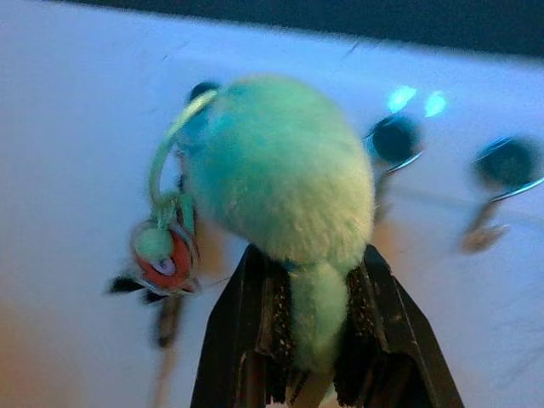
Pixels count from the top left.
### Let me know the depth of the fluffy green pom-pom at pixel x=280, y=169.
In camera coordinates, the fluffy green pom-pom at pixel x=280, y=169 has a depth of 73 millimetres.

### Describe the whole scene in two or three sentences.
Black gripper jaws hold a fuzzy, pale green rounded object above a white surface. To its left is a small reddish and green item with a light green loop, and to the right are two dark teal round objects with metallic-looking parts. A dark strip runs along the top of the view.

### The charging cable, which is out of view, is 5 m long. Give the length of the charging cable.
The charging cable is 5 m long.

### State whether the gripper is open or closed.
The gripper is closed around a soft green object.

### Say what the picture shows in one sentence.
The picture shows a black gripper grasping a fuzzy green object over a white surface with a few small items lying nearby.

### Pixel x=502, y=249 and pixel x=292, y=104: which is further from the camera?
Of pixel x=502, y=249 and pixel x=292, y=104, the one farther from the camera is pixel x=502, y=249.

